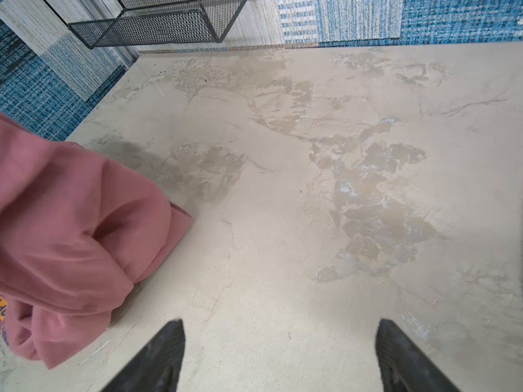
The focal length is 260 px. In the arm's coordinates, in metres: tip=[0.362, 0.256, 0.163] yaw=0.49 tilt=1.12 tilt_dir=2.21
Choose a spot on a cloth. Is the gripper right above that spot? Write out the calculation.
Cloth: at (64, 228)
Spot straight below the gripper: (327, 368)
Gap right in the picture ≈ -0.152 m
Gap up in the picture ≈ 0.070 m
Picture right, in the arm's axes = (cos(yaw), sin(yaw)) = (cos(0.49), sin(0.49)) = (0.882, 0.471)
Picture up, in the arm's axes = (-sin(yaw), cos(yaw)) = (-0.471, 0.882)
Move = gap right × picture right + gap up × picture up = -0.152 × (0.882, 0.471) + 0.070 × (-0.471, 0.882) = (-0.167, -0.010) m
New position = tip + move = (0.362, 0.256) + (-0.167, -0.010) = (0.195, 0.246) m
Length of the move = √((-0.167)² + (-0.010)²) = 0.167 m
Lined up (within 0.02 m)? 0.167 ≥ 0.02, so no
